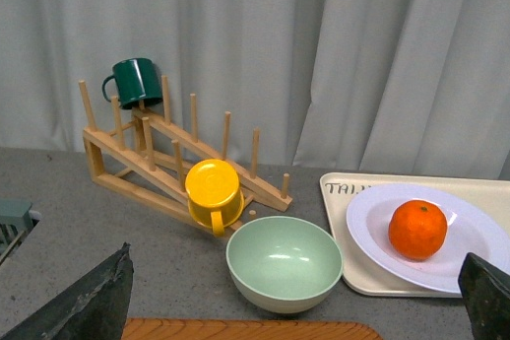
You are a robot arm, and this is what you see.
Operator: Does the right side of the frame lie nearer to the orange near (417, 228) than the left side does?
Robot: yes
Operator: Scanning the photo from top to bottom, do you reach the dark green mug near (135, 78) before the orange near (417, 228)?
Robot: yes
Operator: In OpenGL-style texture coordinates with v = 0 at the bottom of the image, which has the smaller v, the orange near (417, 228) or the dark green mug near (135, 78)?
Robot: the orange
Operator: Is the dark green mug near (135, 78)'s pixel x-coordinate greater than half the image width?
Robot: no
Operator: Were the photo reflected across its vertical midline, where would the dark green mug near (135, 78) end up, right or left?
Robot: right
